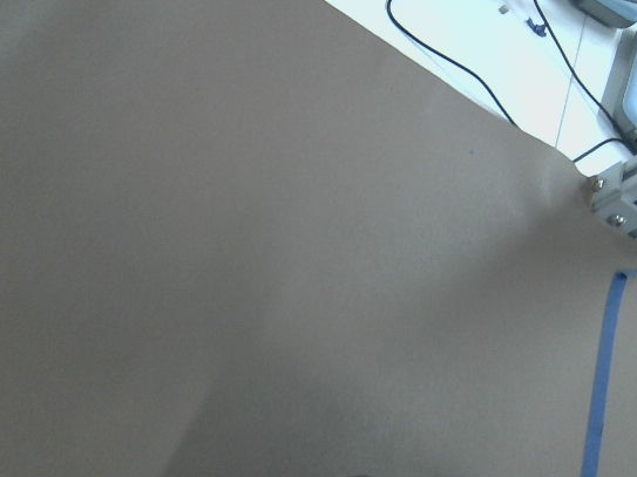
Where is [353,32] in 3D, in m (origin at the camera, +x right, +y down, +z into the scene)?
(0.023, -0.133, 0.351)

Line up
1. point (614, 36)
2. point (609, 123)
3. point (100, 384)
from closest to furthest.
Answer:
point (100, 384)
point (609, 123)
point (614, 36)

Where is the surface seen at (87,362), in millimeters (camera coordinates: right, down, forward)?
(-93, 50, 216)

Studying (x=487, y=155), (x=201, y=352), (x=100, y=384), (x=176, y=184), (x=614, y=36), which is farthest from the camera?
(x=614, y=36)

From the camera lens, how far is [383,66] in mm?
349

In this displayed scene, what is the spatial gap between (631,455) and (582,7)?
0.555 m

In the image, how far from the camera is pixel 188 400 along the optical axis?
0.739 feet

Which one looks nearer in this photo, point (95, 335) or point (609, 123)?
point (95, 335)

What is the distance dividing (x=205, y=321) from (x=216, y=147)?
0.092m

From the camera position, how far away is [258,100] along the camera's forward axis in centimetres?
30.1

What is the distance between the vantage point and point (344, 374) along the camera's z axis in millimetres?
257

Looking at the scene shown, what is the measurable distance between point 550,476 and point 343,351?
0.127 m

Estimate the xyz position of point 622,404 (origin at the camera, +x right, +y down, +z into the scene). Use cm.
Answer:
(17.4, 9.5, 31.7)

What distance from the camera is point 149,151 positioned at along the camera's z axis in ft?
0.862

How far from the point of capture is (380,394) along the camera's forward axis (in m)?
0.261

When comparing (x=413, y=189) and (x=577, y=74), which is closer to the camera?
(x=413, y=189)

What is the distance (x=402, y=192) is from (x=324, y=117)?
0.205 ft

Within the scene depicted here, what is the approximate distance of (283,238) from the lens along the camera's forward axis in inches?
10.74

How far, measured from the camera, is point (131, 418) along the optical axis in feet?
0.703

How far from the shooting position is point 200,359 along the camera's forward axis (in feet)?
0.767

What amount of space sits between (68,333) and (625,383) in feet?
0.997

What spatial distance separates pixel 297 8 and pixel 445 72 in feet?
0.779

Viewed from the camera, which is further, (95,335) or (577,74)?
(577,74)
